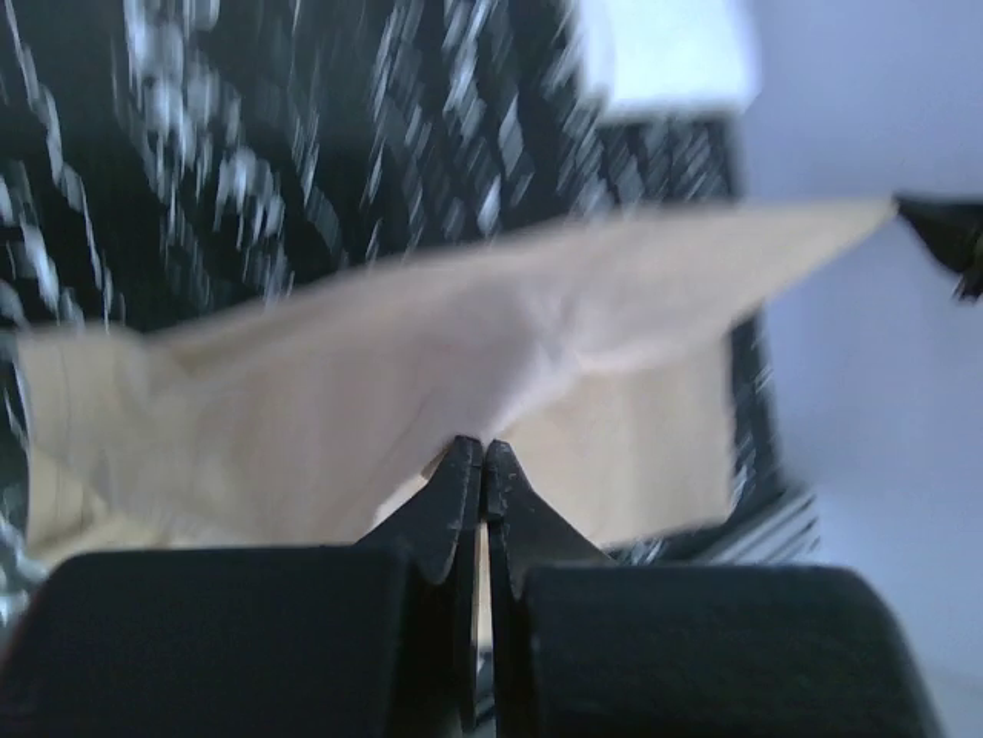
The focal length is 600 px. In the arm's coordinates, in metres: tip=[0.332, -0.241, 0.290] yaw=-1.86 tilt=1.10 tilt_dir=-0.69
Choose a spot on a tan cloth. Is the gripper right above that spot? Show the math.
Tan cloth: pixel (257, 423)
Going straight down, the gripper lands at: (224, 438)
Offset right in the picture ≈ 0.018 m
Offset up in the picture ≈ 0.010 m
Picture right, in the arm's axes = (cos(yaw), sin(yaw)) = (cos(-1.86), sin(-1.86)) = (-0.285, -0.958)
Picture up, in the arm's axes = (-sin(yaw), cos(yaw)) = (0.958, -0.285)
Move = offset right * picture right + offset up * picture up = 0.018 * (-0.285, -0.958) + 0.010 * (0.958, -0.285) = (0.004, -0.020) m
Target = tip + move = (0.332, -0.241) + (0.004, -0.020) = (0.336, -0.261) m
Distance to move = sqrt(0.004^2 + (-0.020)^2) = 0.02040 m
Lined up (within 0.02 m)? 0.02040 >= 0.02, so no
